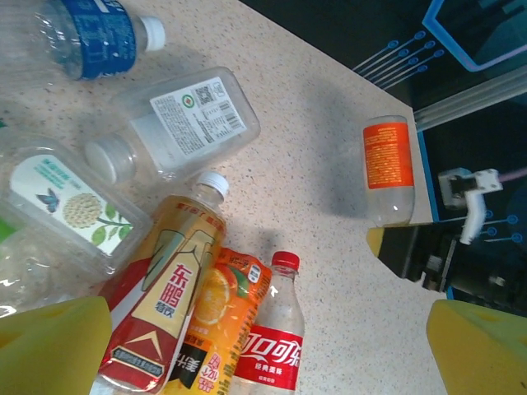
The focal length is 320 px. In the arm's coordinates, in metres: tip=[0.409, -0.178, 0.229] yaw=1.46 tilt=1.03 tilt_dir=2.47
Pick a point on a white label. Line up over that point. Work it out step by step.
White label: at (185, 124)
Where the gripper would land: (86, 309)
Offset right in the image ≈ 0.042 m
Offset up in the image ≈ 0.158 m
Image right, in the arm's axes = (cos(yaw), sin(yaw)) = (cos(1.46), sin(1.46)) = (0.111, 0.994)
Image up, in the arm's axes = (-sin(yaw), cos(yaw)) = (-0.994, 0.111)
Move = offset right × image right + offset up × image up = 0.042 × (0.111, 0.994) + 0.158 × (-0.994, 0.111) = (-0.152, 0.059) m
Goal = tip + move = (0.409, -0.178) + (-0.152, 0.059) = (0.257, -0.119) m
Length of the move = √((-0.152)² + 0.059²) = 0.163 m
Already lined up (within 0.02 m)? 0.163 ≥ 0.02, so no
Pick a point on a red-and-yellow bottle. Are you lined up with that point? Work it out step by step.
Red-and-yellow bottle: at (170, 309)
Where the gripper would land: (86, 309)
Offset right in the image ≈ 0.039 m
Offset up in the image ≈ 0.001 m
Image right, in the arm's axes = (cos(yaw), sin(yaw)) = (cos(1.46), sin(1.46)) = (0.111, 0.994)
Image up, in the arm's axes = (-sin(yaw), cos(yaw)) = (-0.994, 0.111)
Move = offset right × image right + offset up × image up = 0.039 × (0.111, 0.994) + 0.001 × (-0.994, 0.111) = (0.003, 0.039) m
Goal = tip + move = (0.409, -0.178) + (0.003, 0.039) = (0.412, -0.139) m
Length of the move = √(0.003² + 0.039²) = 0.039 m
Lined up (within 0.02 m)? 0.039 ≥ 0.02, so no
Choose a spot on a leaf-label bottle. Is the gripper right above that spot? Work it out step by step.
Leaf-label bottle: at (66, 206)
Where the gripper would land: (86, 309)
Offset right in the image ≈ -0.036 m
Offset up in the image ≈ 0.063 m
Image right, in the arm's axes = (cos(yaw), sin(yaw)) = (cos(1.46), sin(1.46)) = (0.111, 0.994)
Image up, in the arm's axes = (-sin(yaw), cos(yaw)) = (-0.994, 0.111)
Move = offset right × image right + offset up × image up = -0.036 × (0.111, 0.994) + 0.063 × (-0.994, 0.111) = (-0.067, -0.029) m
Goal = tip + move = (0.409, -0.178) + (-0.067, -0.029) = (0.342, -0.207) m
Length of the move = √((-0.067)² + (-0.029)²) = 0.073 m
Lined up (within 0.02 m)? 0.073 ≥ 0.02, so no
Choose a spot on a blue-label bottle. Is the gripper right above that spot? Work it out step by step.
Blue-label bottle: at (90, 37)
Where the gripper would land: (86, 309)
Offset right in the image ≈ -0.046 m
Offset up in the image ≈ 0.193 m
Image right, in the arm's axes = (cos(yaw), sin(yaw)) = (cos(1.46), sin(1.46)) = (0.111, 0.994)
Image up, in the arm's axes = (-sin(yaw), cos(yaw)) = (-0.994, 0.111)
Move = offset right × image right + offset up × image up = -0.046 × (0.111, 0.994) + 0.193 × (-0.994, 0.111) = (-0.197, -0.024) m
Goal = tip + move = (0.409, -0.178) + (-0.197, -0.024) = (0.212, -0.202) m
Length of the move = √((-0.197)² + (-0.024)²) = 0.198 m
Lined up (within 0.02 m)? 0.198 ≥ 0.02, so no
